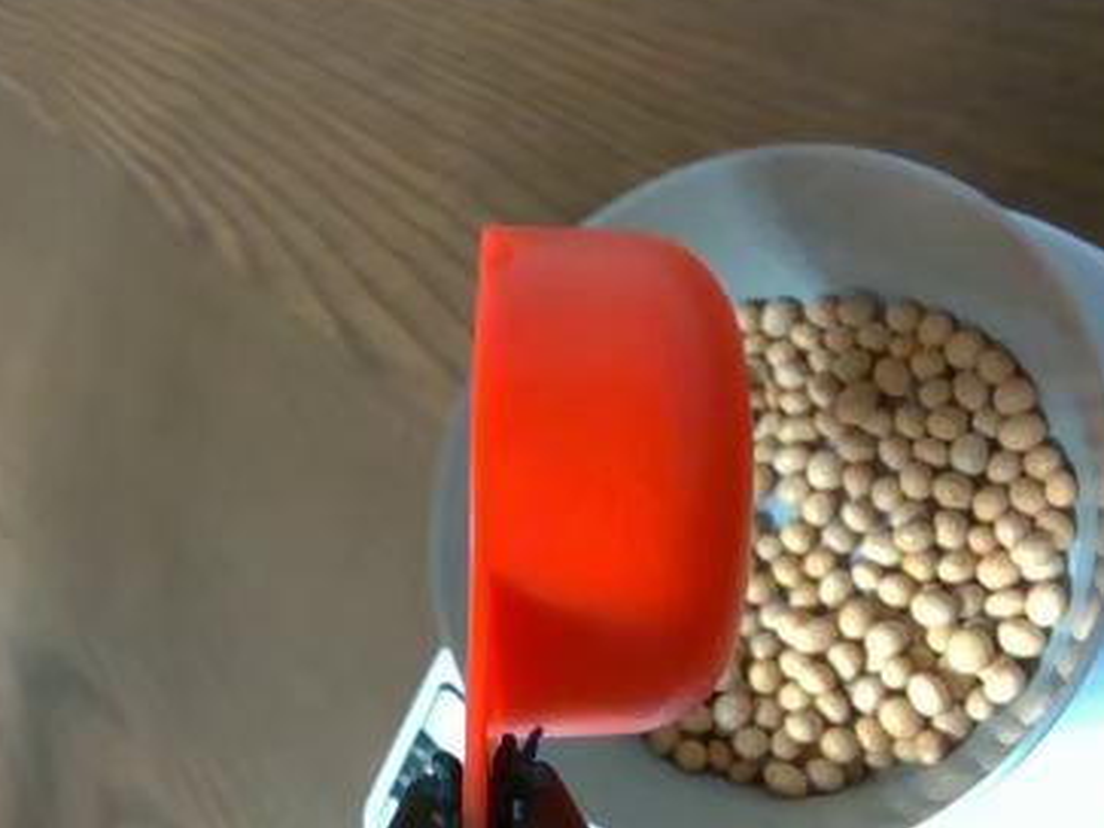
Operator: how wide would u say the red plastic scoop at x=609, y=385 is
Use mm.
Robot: 28mm.
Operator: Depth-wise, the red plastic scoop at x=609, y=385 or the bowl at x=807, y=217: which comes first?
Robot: The red plastic scoop.
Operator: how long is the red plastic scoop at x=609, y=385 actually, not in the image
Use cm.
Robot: 5.4cm.
